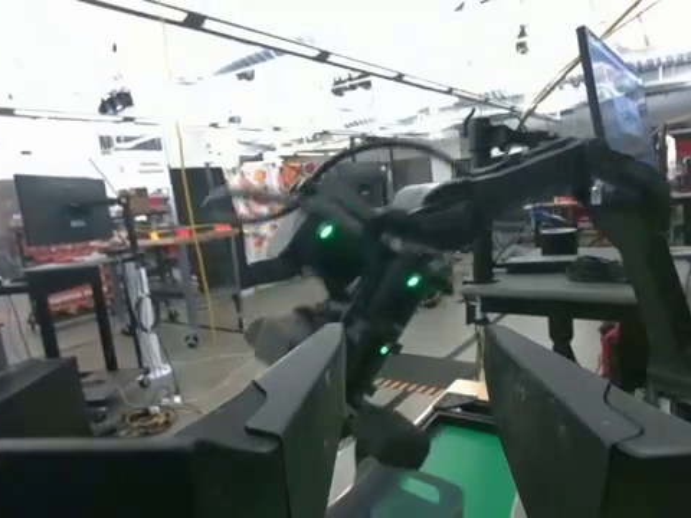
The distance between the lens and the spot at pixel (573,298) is 95.0 cm.
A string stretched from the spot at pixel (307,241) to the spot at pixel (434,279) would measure 11.1 cm.
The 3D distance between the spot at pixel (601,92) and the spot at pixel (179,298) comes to 470.7 cm.
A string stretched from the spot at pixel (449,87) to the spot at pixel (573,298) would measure 467.8 cm.
